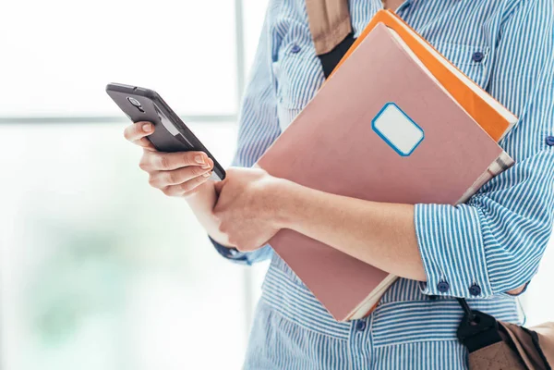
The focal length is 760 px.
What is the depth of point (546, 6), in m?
0.777
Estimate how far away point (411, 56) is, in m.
0.753
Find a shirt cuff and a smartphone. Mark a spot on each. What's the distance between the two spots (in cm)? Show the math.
Shirt cuff: pixel (451, 251), depth ≈ 75.3 cm
Smartphone: pixel (161, 121), depth ≈ 76.1 cm
Gap across the image ≈ 31.6 cm
Depth gap = 76.1 - 75.3 = 0.8 cm
Total distance = √(gap across the image² + depth gap²) = √(31.6² + 0.8²) = 31.6 cm
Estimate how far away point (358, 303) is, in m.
0.793
